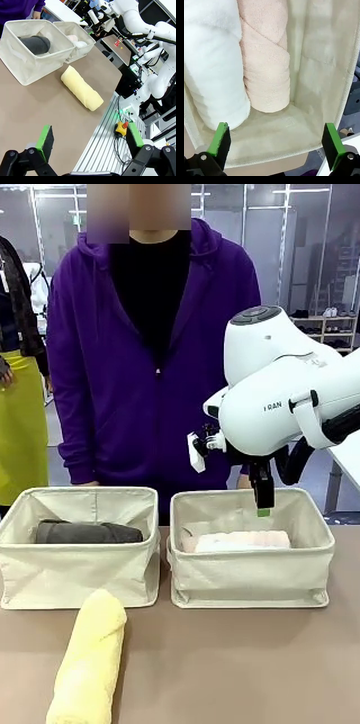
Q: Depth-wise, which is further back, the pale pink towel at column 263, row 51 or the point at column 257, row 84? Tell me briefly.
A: The point at column 257, row 84.
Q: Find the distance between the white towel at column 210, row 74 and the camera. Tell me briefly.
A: Close to 184 mm.
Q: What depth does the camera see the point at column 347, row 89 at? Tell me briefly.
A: Roughly 237 mm.
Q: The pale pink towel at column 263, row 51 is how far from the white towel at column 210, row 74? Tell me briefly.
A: 72 mm
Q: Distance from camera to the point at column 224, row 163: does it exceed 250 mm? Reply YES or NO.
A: NO
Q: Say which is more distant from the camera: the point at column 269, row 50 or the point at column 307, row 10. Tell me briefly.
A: The more distant is the point at column 307, row 10.
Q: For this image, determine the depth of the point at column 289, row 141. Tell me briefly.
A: Maybe 281 mm.
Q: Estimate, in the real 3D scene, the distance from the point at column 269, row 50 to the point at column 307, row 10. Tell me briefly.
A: I'd say 115 mm.
